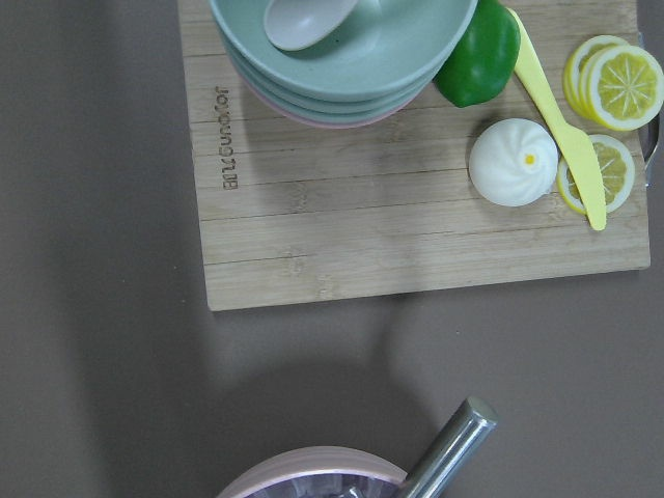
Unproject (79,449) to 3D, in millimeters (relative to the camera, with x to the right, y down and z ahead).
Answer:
(-187, 149, 353)

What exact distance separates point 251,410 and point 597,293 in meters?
0.281

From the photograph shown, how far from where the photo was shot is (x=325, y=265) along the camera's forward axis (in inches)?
13.45

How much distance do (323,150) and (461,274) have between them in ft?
0.439

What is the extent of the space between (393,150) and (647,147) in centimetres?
20.0

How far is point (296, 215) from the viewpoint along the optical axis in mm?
338

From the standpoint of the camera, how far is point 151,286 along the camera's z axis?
350 millimetres

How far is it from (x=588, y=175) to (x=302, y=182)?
0.678 feet

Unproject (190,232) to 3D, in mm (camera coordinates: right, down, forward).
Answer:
(-104, -11, 349)

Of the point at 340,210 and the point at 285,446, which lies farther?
the point at 285,446

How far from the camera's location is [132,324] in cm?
35.0

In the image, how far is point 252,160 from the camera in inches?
13.11

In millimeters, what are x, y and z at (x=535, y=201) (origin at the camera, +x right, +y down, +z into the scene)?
(148, -33, 351)

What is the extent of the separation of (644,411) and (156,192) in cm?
41.6

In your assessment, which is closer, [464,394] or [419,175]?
[419,175]

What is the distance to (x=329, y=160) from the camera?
337 mm

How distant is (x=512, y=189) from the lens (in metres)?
0.320

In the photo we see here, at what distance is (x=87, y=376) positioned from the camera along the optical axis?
35.0 cm

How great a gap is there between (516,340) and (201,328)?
240 mm

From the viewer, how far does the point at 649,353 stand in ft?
1.249

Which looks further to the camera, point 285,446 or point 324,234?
point 285,446
